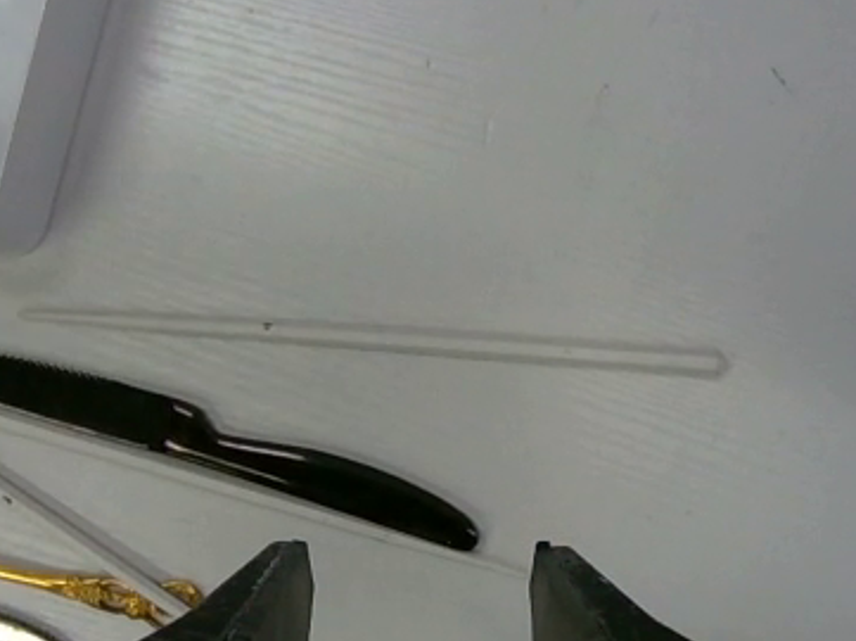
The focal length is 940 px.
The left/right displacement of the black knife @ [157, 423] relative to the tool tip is 87 mm to the left.
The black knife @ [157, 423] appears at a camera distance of 313 mm.
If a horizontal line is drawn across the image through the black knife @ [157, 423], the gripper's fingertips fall below it.
